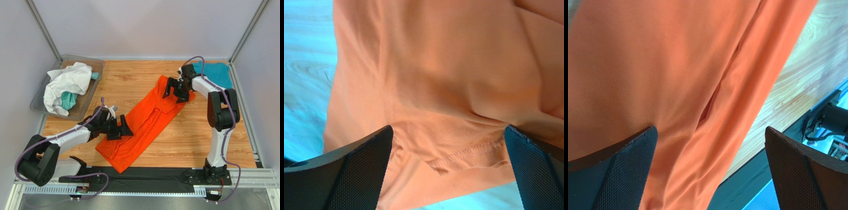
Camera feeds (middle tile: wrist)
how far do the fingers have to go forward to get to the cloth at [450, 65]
The cloth at [450, 65] is 27 millimeters ahead.
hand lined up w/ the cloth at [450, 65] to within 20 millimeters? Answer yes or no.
No
